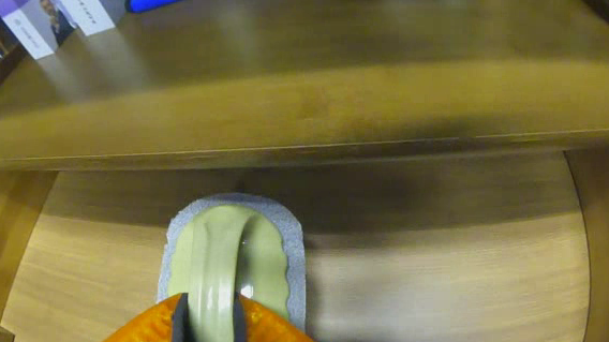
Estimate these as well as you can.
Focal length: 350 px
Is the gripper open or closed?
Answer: The gripper looks closed around the pale green handle.
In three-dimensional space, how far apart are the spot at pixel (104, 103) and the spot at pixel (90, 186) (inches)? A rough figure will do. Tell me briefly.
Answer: I get 6 in.
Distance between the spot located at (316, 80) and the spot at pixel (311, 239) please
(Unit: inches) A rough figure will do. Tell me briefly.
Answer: Looks like 5 in.
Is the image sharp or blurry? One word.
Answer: Blurry
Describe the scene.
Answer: A gripper with orange and dark parts is at a pale green handled object with a grey rim, which rests on a light wooden surface. A brown wooden shelf or ledge runs across above it. Parts of some white boxes and a blue item are visible at the top left.
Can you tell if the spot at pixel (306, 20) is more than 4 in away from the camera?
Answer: Yep
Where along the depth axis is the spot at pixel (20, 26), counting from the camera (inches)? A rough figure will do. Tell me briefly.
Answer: 8 in or so.
